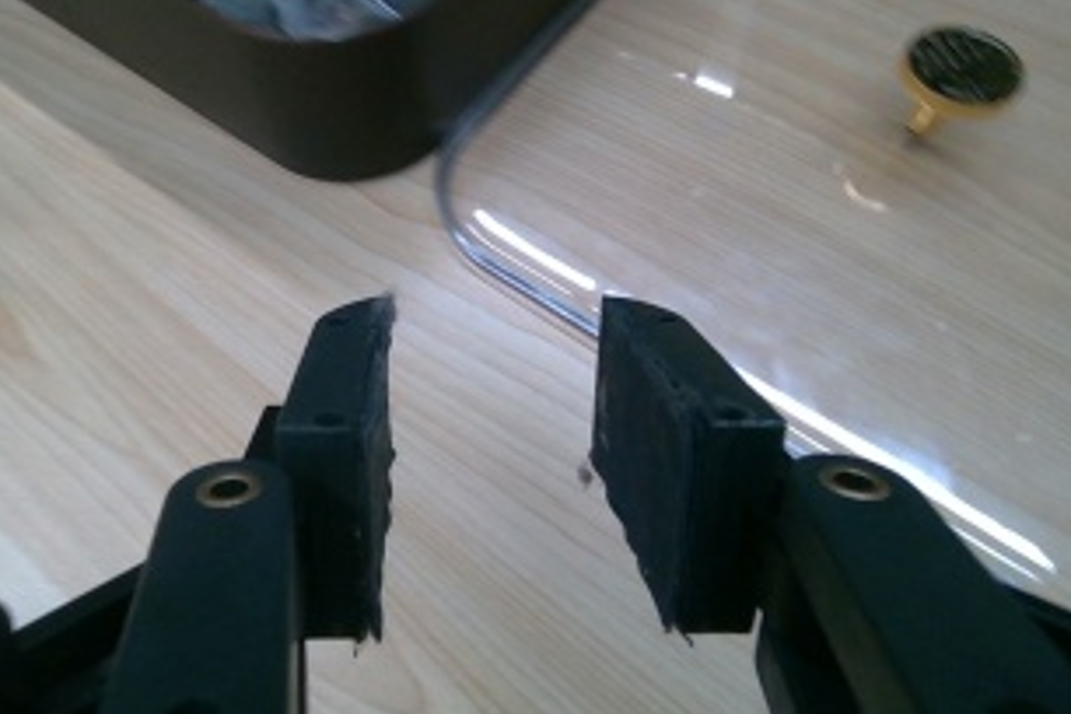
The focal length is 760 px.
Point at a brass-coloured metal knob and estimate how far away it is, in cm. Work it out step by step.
Position in the image: (960, 71)
Endpoints: (903, 88), (1018, 56)
Apparent size = √((1018 − 903)² + (88 − 56)²) = 119 px
Real size ≈ 3.6 cm
Distance from the camera = focal length × real size / apparent size = 760 × 3.6 / 119 = 23.0 cm
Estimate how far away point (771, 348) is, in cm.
22.0
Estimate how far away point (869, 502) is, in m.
0.07
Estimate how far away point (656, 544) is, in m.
0.08
